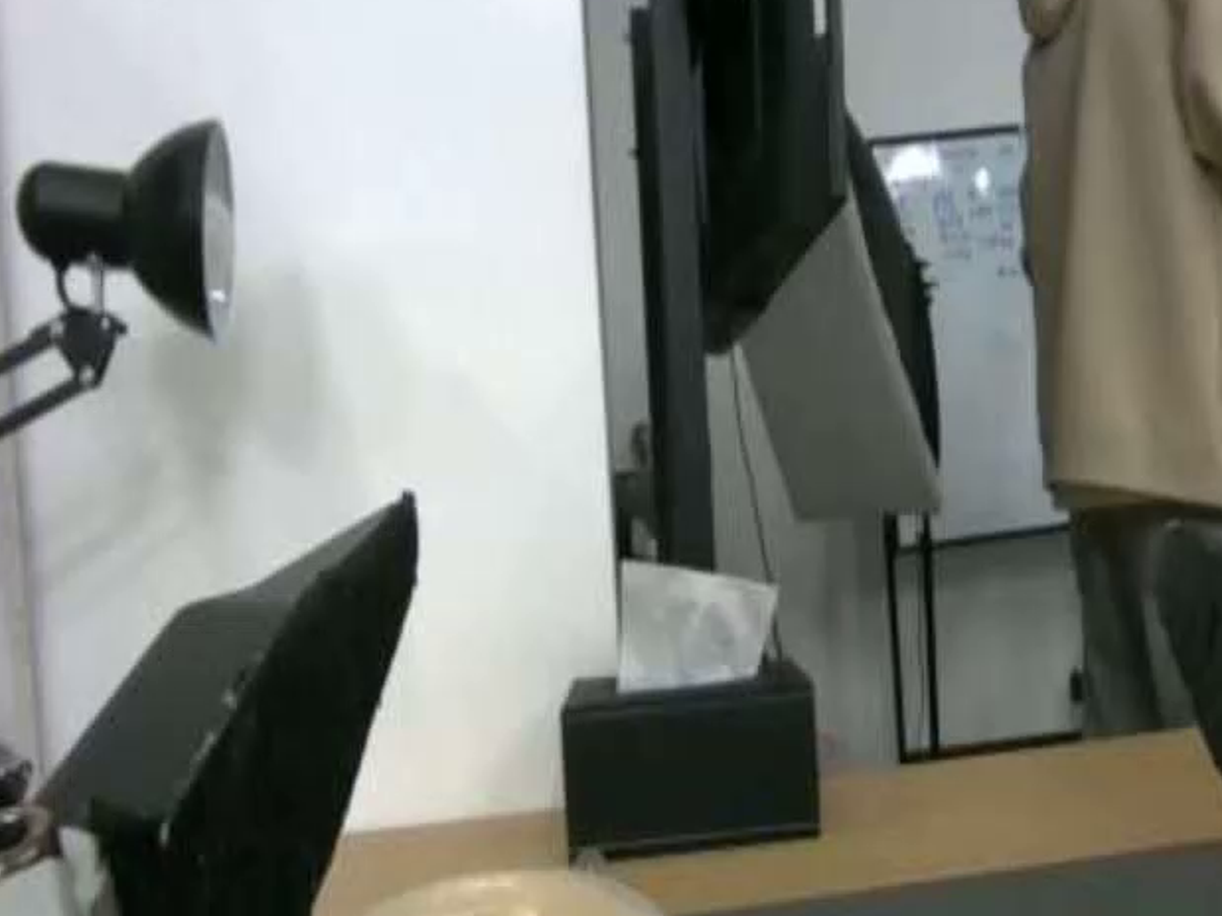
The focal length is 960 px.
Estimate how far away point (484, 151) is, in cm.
88.0
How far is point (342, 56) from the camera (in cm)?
86.7
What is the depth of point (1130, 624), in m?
1.44
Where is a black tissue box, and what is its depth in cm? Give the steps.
Position in the image: (682, 768)
Opposite edges: (564, 772), (816, 748)
Size in the image = √((816 - 564)² + (772 - 748)²) = 253 px
Physical size ≈ 19.4 cm
Depth = focal length × physical size / size in the image = 960 × 19.4 / 253 = 73.6 cm
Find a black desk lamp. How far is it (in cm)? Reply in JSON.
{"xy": [154, 216], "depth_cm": 68.4}
